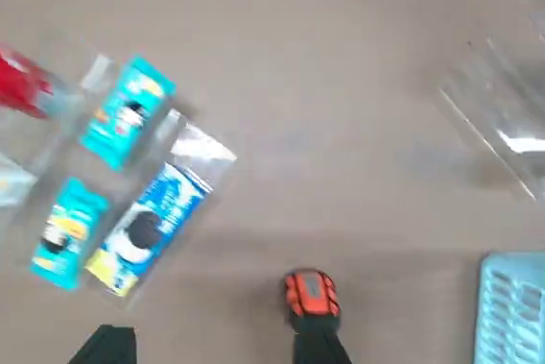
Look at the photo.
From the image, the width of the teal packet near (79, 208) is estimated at 52 millimeters.
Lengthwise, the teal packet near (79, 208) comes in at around 120 millimeters.
